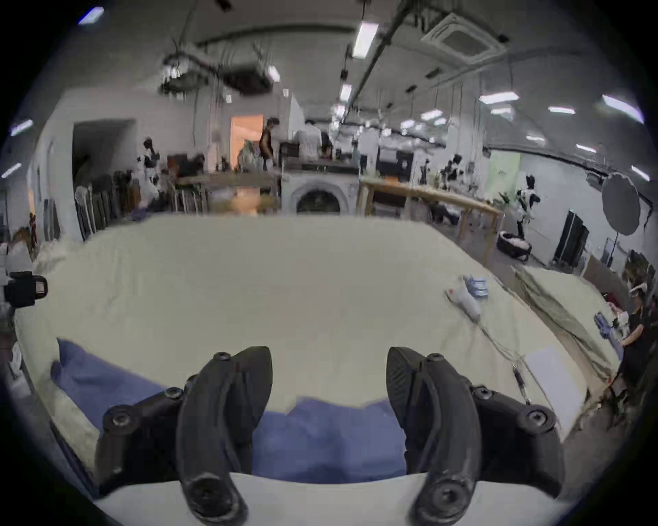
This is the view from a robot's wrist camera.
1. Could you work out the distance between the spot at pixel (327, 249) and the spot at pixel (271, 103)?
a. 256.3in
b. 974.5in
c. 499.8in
a
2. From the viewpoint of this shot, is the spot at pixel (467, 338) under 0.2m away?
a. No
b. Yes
a
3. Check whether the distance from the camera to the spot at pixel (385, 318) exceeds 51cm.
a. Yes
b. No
b
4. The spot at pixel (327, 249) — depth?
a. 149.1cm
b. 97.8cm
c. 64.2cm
c
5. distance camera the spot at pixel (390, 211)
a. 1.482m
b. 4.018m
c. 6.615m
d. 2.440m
b
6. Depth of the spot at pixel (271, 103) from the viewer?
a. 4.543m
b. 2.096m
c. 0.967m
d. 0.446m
a
